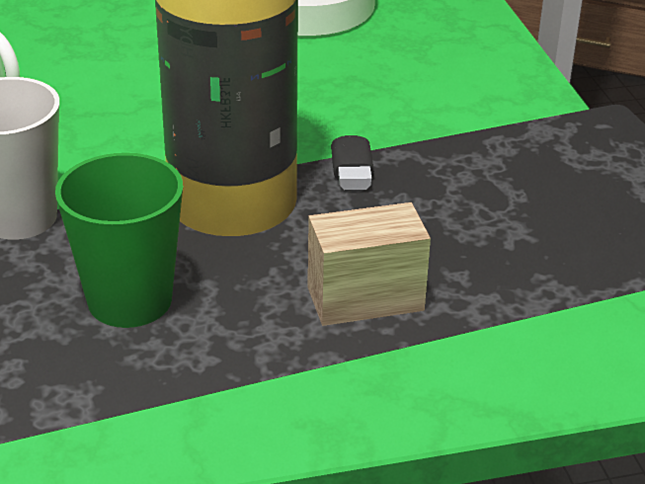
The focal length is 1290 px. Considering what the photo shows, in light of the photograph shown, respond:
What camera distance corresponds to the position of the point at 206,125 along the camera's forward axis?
2.624 ft

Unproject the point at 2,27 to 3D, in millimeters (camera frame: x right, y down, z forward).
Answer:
(-268, -180, 1079)

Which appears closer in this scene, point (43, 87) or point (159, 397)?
point (159, 397)

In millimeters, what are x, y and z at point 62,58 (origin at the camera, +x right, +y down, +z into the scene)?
(-209, -148, 1037)

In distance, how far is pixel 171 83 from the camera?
798 mm

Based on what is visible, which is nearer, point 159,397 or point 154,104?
point 159,397

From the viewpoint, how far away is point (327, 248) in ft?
2.456

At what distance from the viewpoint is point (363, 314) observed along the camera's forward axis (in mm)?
781

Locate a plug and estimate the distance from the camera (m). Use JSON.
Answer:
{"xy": [353, 162], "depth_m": 0.894}

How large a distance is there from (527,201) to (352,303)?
0.181 meters

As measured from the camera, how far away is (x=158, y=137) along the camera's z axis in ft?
3.100

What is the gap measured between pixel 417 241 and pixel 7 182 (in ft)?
0.857

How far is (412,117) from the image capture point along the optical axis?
3.197 ft

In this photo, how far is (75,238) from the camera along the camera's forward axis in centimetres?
73.5

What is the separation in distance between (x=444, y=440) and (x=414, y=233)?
5.02 inches

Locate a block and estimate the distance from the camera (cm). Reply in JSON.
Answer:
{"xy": [367, 263], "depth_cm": 75.8}

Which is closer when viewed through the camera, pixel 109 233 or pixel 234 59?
pixel 109 233

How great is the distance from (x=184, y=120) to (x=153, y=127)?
15.5 cm

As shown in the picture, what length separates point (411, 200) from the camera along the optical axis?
88.6 centimetres

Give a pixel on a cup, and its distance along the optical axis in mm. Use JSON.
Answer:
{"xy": [12, 158], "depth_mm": 796}
